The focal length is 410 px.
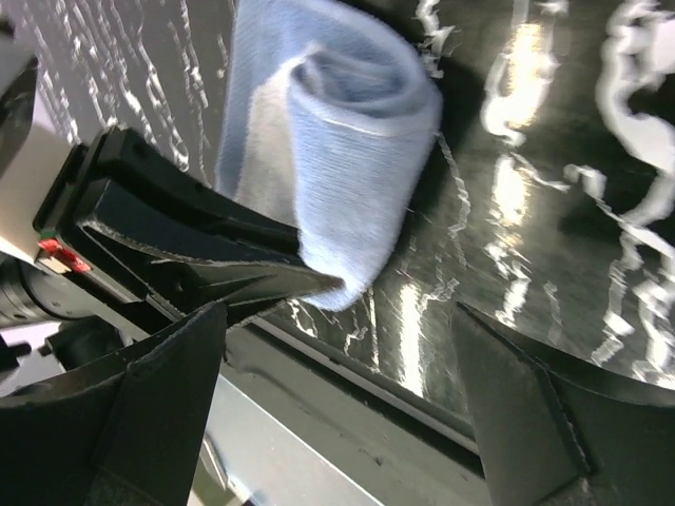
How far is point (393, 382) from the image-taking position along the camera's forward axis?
0.28 m

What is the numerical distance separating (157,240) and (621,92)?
6.73 inches

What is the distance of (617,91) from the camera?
12.7 cm

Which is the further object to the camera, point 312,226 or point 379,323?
point 379,323

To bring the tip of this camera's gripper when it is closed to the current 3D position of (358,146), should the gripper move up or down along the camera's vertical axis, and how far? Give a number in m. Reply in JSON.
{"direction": "up", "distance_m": 0.063}

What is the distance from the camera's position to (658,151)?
12.6 cm

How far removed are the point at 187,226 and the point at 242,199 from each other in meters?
0.08

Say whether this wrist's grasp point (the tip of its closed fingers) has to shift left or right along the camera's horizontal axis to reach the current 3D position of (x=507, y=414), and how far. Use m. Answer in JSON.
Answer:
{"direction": "right", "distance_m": 0.042}

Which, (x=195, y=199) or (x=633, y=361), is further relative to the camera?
(x=195, y=199)

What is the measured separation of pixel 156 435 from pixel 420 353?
0.592 feet

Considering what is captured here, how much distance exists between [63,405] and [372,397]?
10.64 inches

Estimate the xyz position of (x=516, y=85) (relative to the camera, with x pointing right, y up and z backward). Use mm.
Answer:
(62, 61, -146)

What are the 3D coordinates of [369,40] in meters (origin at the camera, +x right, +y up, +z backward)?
(0.011, 0.088, -0.167)

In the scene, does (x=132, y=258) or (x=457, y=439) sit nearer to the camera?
(x=132, y=258)

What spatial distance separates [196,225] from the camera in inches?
7.59

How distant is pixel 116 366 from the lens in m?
0.09

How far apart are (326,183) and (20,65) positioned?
11.1 centimetres

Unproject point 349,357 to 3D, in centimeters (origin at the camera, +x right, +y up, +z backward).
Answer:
(0.6, -7.4, -30.6)

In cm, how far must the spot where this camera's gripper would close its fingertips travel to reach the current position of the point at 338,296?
7.9

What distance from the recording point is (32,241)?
153 mm

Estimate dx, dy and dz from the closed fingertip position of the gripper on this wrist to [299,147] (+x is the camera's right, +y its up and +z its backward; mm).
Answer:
(-16, 66, -26)

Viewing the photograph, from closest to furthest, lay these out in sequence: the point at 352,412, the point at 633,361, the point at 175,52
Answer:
the point at 633,361, the point at 175,52, the point at 352,412

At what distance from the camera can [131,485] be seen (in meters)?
0.08

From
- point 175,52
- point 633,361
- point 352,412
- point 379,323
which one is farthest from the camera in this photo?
point 352,412

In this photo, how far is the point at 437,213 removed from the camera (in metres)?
0.20

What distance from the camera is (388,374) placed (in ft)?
0.92

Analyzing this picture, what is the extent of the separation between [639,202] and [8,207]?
0.727 ft
